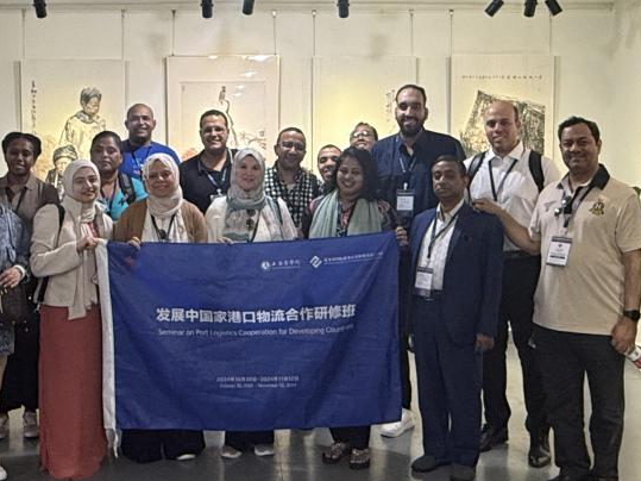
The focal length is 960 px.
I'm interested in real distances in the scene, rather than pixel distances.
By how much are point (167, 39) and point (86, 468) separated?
486 cm

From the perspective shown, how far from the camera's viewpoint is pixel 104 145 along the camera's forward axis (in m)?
5.32

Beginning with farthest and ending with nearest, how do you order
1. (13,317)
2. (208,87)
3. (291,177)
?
(208,87), (291,177), (13,317)

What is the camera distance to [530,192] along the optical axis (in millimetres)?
5035

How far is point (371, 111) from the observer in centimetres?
864

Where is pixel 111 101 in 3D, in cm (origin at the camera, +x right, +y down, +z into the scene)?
(-187, -123, 842)

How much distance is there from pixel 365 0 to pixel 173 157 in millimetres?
4154

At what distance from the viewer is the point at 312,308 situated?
4690 mm

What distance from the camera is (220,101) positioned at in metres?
8.55

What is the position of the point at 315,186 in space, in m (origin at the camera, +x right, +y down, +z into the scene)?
(-0.03, -0.31, 5.47)

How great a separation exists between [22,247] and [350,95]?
15.3ft

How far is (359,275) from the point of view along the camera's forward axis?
4715 millimetres

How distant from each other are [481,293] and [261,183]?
124 cm

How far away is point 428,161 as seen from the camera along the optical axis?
5.20 m

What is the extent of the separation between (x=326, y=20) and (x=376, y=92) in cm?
78

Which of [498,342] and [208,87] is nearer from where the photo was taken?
[498,342]

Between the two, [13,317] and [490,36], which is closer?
[13,317]

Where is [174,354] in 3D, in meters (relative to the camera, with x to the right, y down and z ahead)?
(-0.72, 0.56, 4.64)

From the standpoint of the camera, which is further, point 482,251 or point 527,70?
point 527,70

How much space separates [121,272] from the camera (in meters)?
4.59

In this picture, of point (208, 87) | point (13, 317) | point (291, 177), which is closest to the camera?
point (13, 317)

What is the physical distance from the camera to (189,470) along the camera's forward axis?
15.7 ft

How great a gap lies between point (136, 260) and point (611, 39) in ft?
18.9
